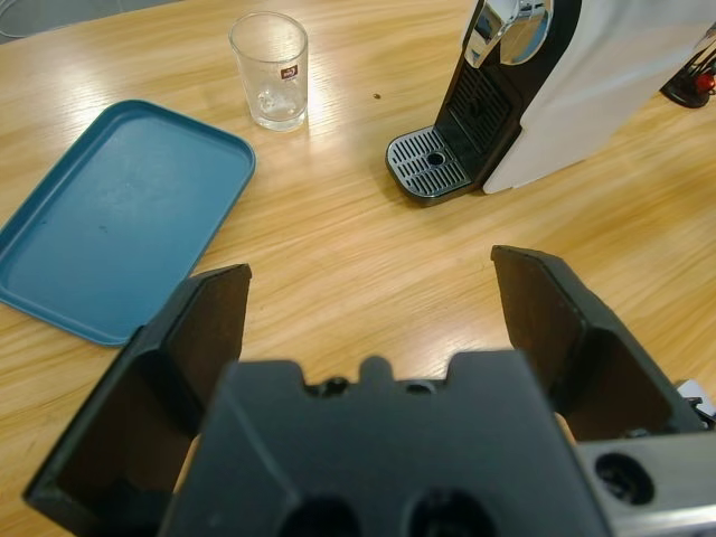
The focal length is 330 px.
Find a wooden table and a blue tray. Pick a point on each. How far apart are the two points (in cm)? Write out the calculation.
Wooden table: pixel (336, 257), depth ≈ 33.6 cm
Blue tray: pixel (112, 218), depth ≈ 31.6 cm
Difference across the image ≈ 21.5 cm
Depth difference = 33.6 - 31.6 = 2.0 cm
Total distance = √(difference across the image² + depth difference²) = √(21.5² + 2.0²) = 21.6 cm
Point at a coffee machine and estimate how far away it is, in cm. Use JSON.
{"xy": [537, 78], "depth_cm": 24.5}
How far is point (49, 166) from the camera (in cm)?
32.6
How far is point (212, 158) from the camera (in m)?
0.352
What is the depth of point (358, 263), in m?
0.337
